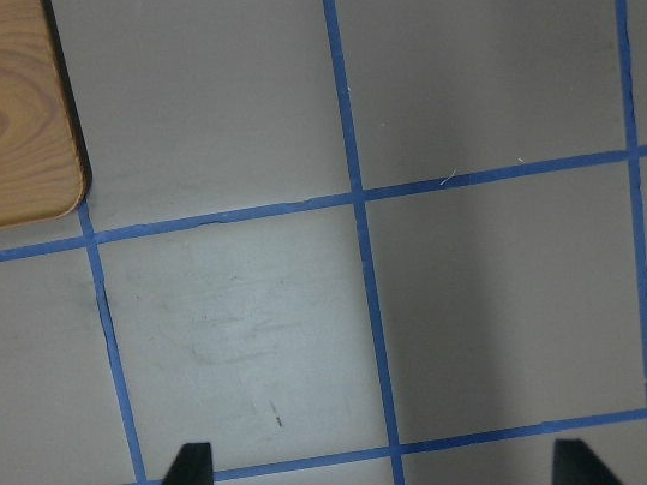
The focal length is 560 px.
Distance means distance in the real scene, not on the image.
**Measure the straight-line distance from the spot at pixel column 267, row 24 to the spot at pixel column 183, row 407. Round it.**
35 cm

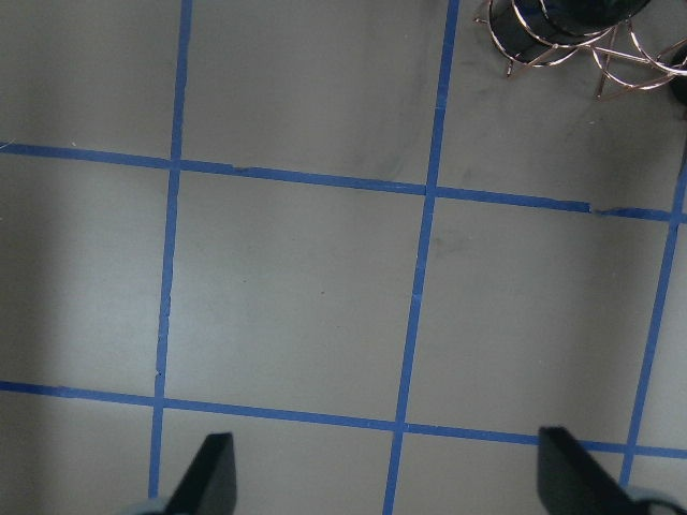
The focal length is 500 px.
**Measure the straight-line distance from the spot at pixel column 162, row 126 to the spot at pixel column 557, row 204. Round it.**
38 cm

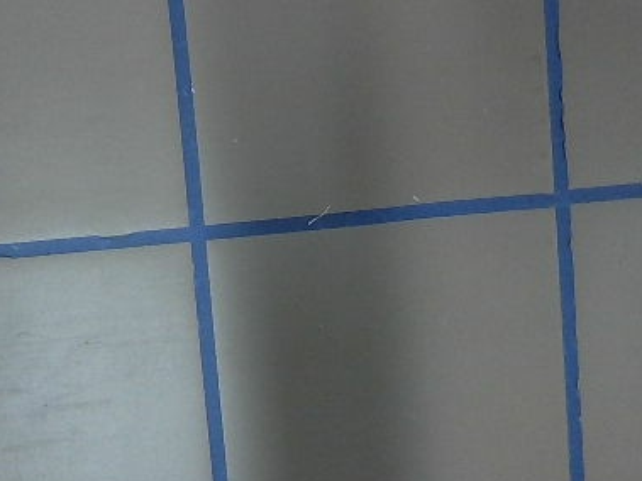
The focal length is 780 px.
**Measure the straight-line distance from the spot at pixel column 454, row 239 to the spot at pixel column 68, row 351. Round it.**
26 cm

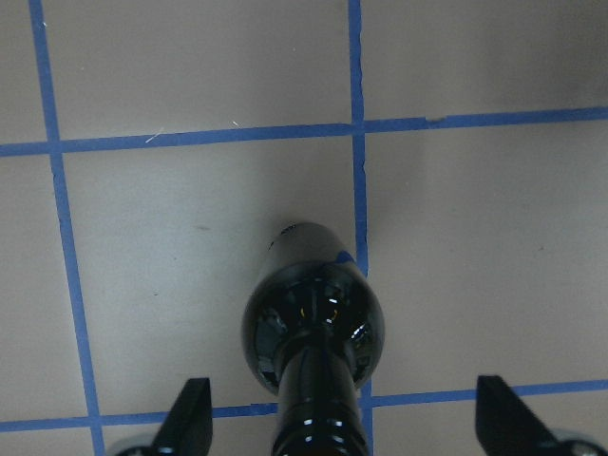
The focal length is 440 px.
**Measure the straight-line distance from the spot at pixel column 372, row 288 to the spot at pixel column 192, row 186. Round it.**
17 cm

